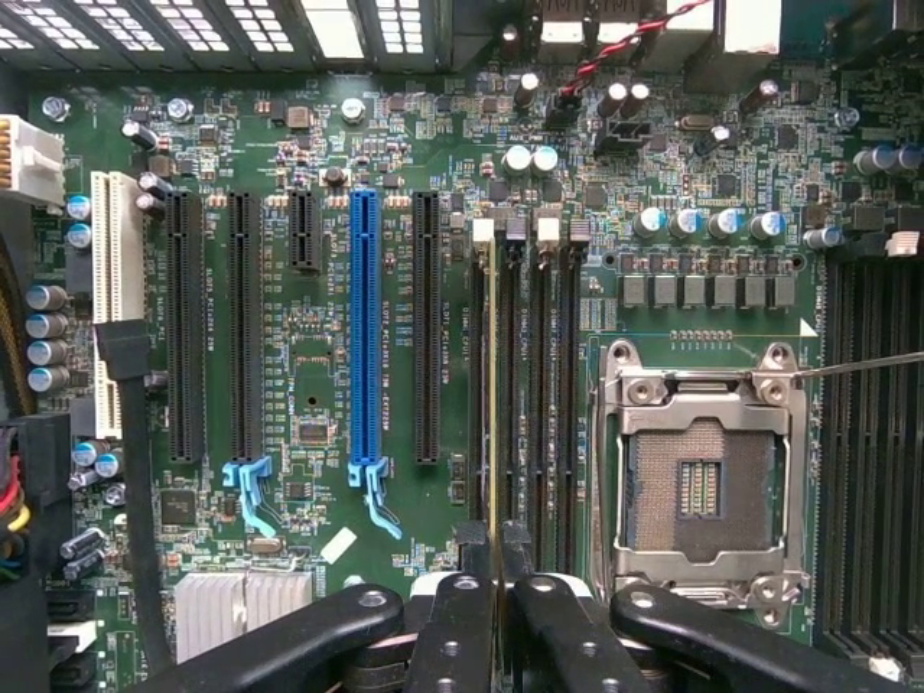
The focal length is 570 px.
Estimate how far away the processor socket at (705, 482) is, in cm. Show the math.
Actual size ~ 7.3 cm
Edges: (598, 480), (803, 485)
Size in pixels = sqrt((803 - 598)**2 + (485 - 480)**2) = 205 px
Distance from the camera = focal length * actual size / size in pixels = 570 * 7.3 / 205 = 20.3 cm
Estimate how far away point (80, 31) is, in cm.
16.6
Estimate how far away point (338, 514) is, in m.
0.198
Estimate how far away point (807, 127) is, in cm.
19.6
